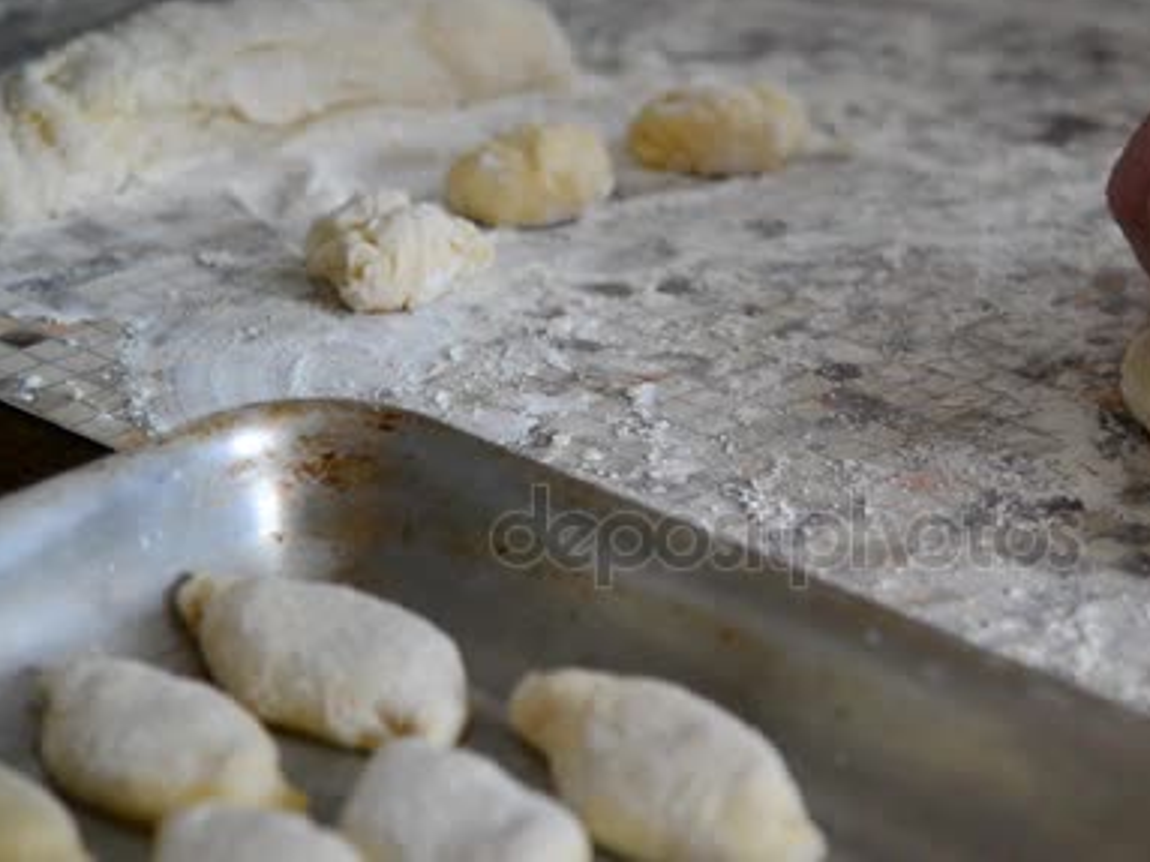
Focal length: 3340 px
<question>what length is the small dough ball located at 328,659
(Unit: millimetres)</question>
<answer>Approximately 90 millimetres.</answer>
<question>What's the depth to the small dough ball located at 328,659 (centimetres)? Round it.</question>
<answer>Approximately 98 centimetres.</answer>
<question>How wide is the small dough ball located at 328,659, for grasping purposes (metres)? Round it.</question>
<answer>Approximately 0.04 metres.</answer>
